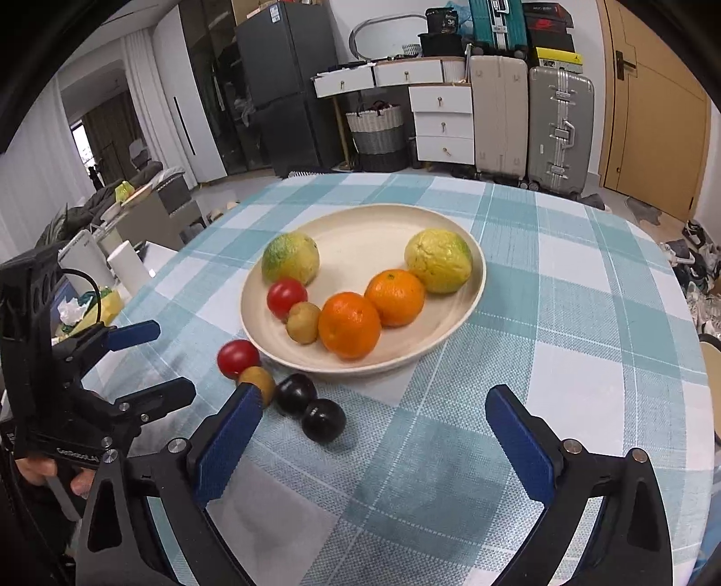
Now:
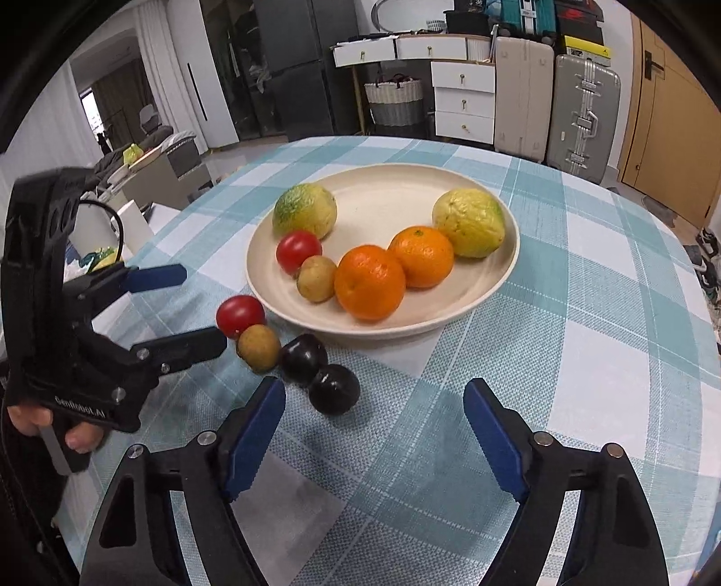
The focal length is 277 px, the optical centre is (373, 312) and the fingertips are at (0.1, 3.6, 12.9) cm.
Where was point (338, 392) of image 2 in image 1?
[326, 422]
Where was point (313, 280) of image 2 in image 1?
[300, 324]
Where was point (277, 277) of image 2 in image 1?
[268, 322]
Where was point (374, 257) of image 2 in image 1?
[350, 303]
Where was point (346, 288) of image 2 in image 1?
[328, 332]
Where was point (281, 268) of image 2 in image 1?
[272, 313]
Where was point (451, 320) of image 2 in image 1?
[424, 352]
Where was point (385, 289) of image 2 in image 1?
[362, 332]
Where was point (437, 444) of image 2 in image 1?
[417, 464]
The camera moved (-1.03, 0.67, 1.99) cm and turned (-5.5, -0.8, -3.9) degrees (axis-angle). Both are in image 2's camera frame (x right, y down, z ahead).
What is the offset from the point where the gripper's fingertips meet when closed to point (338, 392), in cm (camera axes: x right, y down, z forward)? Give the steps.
Match in image 1: (326, 422)
Lens distortion: too large to triangulate
Depth ≈ 12.0 cm
Right of the camera ≈ -1.6 cm
Down from the camera ≈ 3.6 cm
From the fingertips = (right, down, depth) - fingertips = (-1.6, 3.6, 12.0) - (0.1, 3.6, 12.9) = (-1.7, 0.0, -0.9) cm
Would the fingertips close on that exact spot? yes
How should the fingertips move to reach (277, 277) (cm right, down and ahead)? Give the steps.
Match in image 1: (268, 322)
Lens distortion: too large to triangulate
Depth ≈ 19.1 cm
Right of the camera ≈ -7.0 cm
Down from the camera ≈ -2.5 cm
From the fingertips = (right, down, depth) - fingertips = (-7.0, -2.5, 19.1) - (0.1, 3.6, 12.9) = (-7.1, -6.1, 6.2) cm
Would the fingertips close on that exact spot? no
